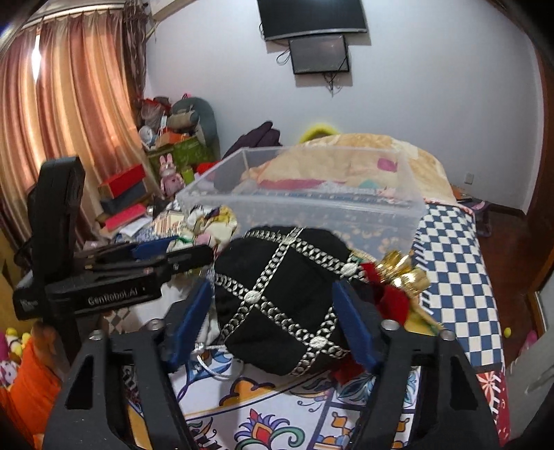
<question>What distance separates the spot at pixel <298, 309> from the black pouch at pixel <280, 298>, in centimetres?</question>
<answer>approx 1.2 cm</answer>
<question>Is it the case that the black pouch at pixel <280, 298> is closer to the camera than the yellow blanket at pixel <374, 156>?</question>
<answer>Yes.</answer>
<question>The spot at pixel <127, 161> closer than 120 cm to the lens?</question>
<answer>No.</answer>
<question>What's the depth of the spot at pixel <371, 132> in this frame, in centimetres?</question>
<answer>131.4 cm, roughly.</answer>
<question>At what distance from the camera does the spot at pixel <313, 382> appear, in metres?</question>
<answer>0.120 m from the camera.</answer>
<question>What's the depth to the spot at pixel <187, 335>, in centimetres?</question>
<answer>About 7.3 cm from the camera.</answer>
